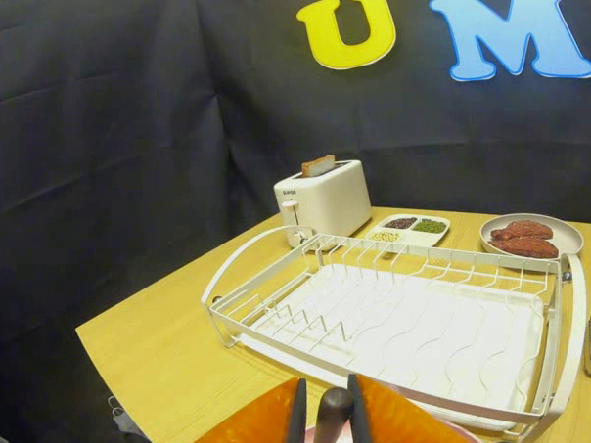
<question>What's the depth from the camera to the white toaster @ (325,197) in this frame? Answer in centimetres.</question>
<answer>About 60.5 centimetres.</answer>
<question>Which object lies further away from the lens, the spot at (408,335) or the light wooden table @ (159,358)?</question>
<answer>It's the light wooden table @ (159,358).</answer>
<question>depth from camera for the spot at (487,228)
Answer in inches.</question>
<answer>Approximately 21.3 inches.</answer>
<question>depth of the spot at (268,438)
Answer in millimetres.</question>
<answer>The spot at (268,438) sits about 81 millimetres away.</answer>
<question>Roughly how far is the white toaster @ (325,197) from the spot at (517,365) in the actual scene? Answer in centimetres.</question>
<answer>Around 46.1 centimetres, point to point.</answer>
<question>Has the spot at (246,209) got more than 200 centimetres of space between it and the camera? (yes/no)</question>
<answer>No.</answer>
